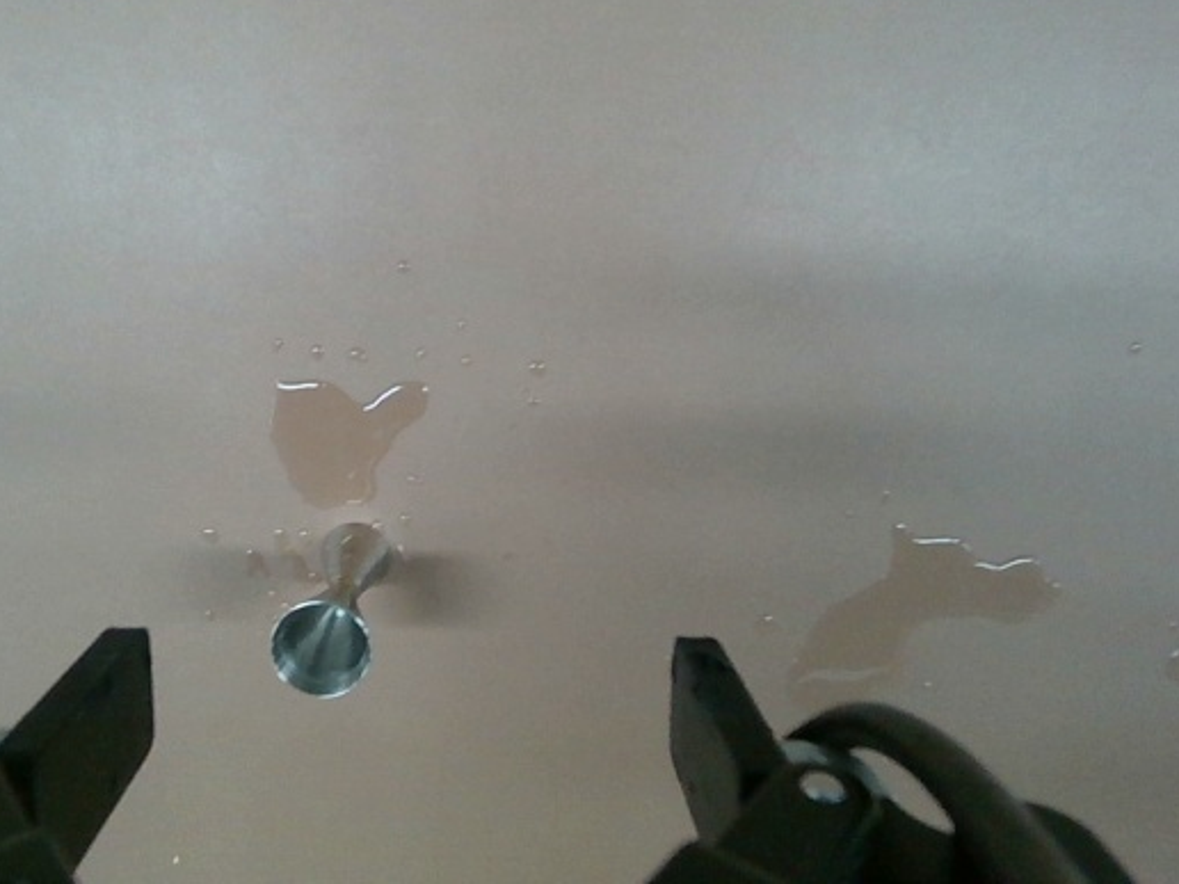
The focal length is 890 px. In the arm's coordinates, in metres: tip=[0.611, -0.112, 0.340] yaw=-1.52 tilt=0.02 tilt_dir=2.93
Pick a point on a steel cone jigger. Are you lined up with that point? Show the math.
Steel cone jigger: at (332, 620)
Where the gripper would land: (454, 387)
Error right in the image ≈ -0.061 m
Error up in the image ≈ -0.101 m
Image right, in the arm's axes = (cos(yaw), sin(yaw)) = (cos(-1.52), sin(-1.52)) = (0.051, -0.999)
Image up, in the arm's axes = (-sin(yaw), cos(yaw)) = (0.999, 0.051)
Move = error right · image right + error up · image up = -0.061 · (0.051, -0.999) + (-0.101) · (0.999, 0.051) = (-0.104, 0.056) m
Target = tip + move = (0.611, -0.112) + (-0.104, 0.056) = (0.507, -0.056) m
Length of the move = √((-0.104)² + 0.056²) = 0.118 m
Lined up (within 0.02 m)? 0.118 ≥ 0.02, so no
